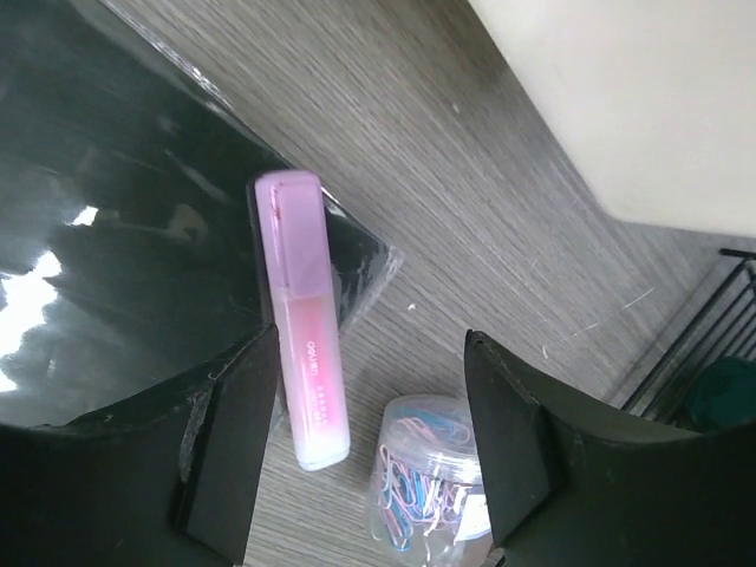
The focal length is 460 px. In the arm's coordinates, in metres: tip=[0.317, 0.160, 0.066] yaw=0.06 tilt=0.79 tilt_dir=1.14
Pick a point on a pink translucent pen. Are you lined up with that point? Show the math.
Pink translucent pen: at (289, 195)
Spot straight below the gripper: (334, 313)
Error right in the image ≈ -0.016 m
Error up in the image ≈ 0.045 m
Image right, in the arm's axes = (cos(yaw), sin(yaw)) = (cos(0.06), sin(0.06)) = (0.998, 0.060)
Image up, in the arm's axes = (-sin(yaw), cos(yaw)) = (-0.060, 0.998)
Move = error right · image right + error up · image up = -0.016 · (0.998, 0.060) + 0.045 · (-0.060, 0.998) = (-0.019, 0.044) m
Goal = tip + move = (0.317, 0.160) + (-0.019, 0.044) = (0.298, 0.204) m
Distance to move = √((-0.019)² + 0.044²) = 0.048 m
Lined up (within 0.02 m)? 0.048 ≥ 0.02, so no
